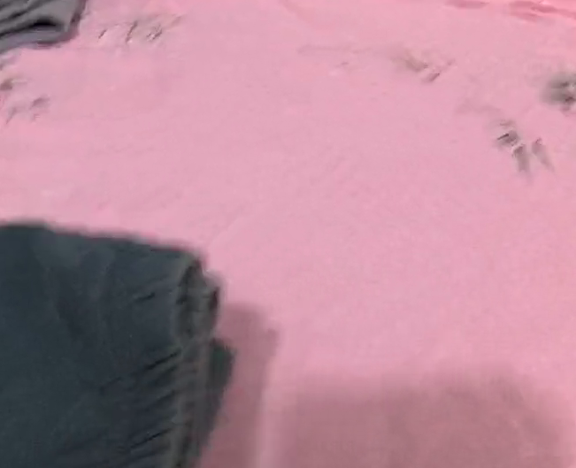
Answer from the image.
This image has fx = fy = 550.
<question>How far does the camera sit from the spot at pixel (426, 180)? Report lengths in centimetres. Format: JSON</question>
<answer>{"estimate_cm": 23.8}</answer>
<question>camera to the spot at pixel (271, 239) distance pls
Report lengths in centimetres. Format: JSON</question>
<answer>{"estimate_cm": 20.8}</answer>
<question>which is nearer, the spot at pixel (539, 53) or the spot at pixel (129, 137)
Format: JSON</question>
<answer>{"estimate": "spot at pixel (129, 137)"}</answer>
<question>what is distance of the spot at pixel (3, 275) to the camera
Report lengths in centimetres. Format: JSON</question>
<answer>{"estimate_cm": 14.3}</answer>
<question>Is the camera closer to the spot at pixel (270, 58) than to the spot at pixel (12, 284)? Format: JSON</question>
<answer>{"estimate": false}</answer>
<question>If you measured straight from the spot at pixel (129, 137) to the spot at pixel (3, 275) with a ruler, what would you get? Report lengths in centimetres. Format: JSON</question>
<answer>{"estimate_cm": 12.5}</answer>
